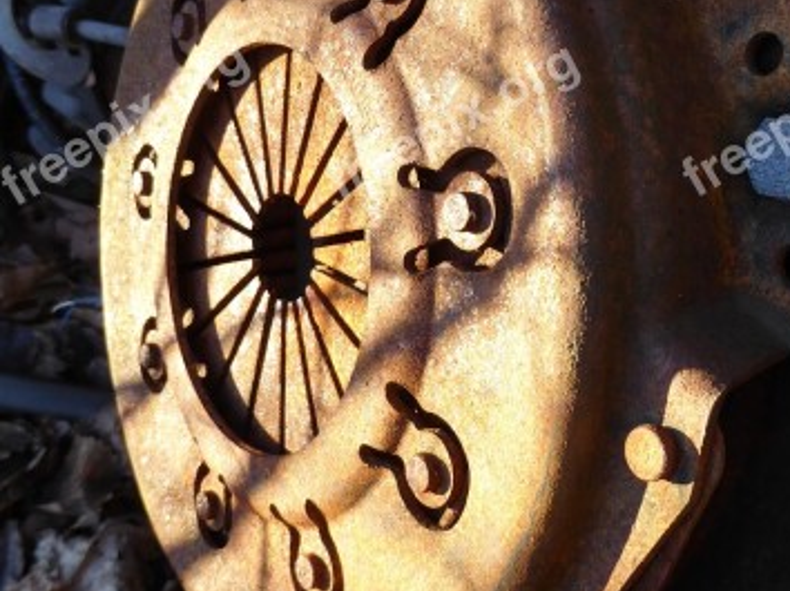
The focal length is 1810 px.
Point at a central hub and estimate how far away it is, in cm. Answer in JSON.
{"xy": [271, 248], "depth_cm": 44.0}
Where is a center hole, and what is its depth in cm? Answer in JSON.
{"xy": [284, 248], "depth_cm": 44.1}
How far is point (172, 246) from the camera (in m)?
0.464
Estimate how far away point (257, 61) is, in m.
0.443
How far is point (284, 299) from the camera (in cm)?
43.5
